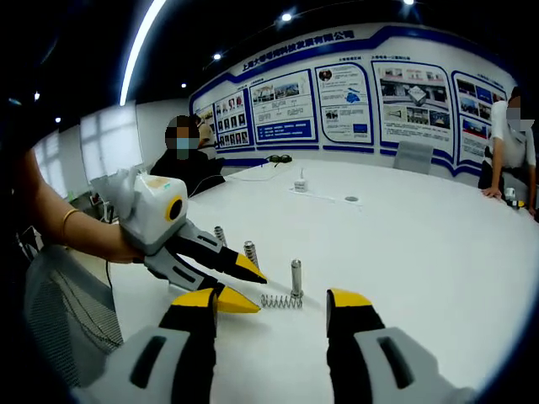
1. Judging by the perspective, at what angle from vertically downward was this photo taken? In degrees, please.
Approx. 69°
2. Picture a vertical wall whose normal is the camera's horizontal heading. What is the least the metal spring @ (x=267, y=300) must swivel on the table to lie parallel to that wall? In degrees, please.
Approx. 8°
